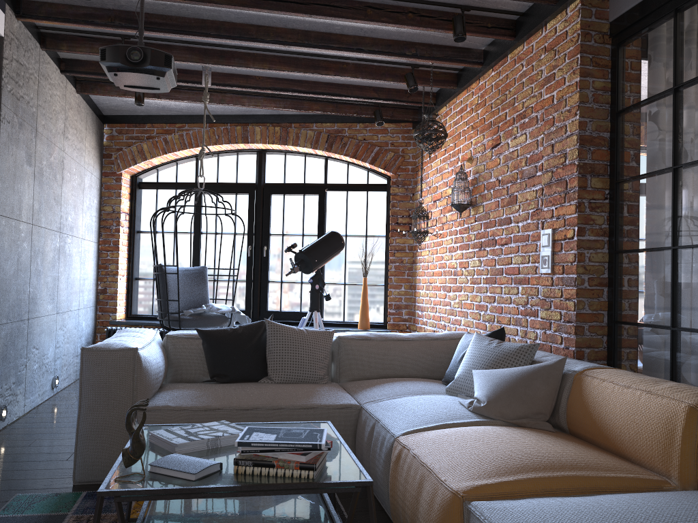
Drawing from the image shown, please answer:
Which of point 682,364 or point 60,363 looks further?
point 60,363

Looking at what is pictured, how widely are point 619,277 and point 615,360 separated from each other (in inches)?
17.4

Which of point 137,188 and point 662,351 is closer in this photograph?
point 662,351

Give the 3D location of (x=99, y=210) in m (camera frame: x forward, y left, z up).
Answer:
(6.46, 2.66, 0.59)

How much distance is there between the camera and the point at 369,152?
6.19 m

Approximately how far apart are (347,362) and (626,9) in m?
2.52

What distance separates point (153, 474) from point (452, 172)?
389 centimetres

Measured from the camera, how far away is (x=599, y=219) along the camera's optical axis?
327cm

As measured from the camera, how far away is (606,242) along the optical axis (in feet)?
10.8

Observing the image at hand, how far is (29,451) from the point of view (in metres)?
3.37

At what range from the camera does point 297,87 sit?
205 inches

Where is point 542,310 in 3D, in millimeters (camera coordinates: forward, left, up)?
(3577, -1148, -265)

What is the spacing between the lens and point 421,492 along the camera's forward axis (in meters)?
2.07

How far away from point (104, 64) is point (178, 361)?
178 cm

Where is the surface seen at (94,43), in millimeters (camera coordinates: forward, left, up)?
(4392, 1850, 1611)

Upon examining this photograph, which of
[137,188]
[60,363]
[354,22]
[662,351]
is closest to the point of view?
[662,351]

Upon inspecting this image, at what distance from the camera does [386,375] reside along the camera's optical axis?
3823 millimetres

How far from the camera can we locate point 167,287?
15.4 ft

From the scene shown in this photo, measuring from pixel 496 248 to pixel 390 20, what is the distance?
1.67m

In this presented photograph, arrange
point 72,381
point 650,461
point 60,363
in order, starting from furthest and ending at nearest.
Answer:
1. point 72,381
2. point 60,363
3. point 650,461

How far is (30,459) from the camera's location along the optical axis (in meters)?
3.22

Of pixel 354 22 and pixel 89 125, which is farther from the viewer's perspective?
pixel 89 125

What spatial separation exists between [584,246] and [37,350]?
3846 mm
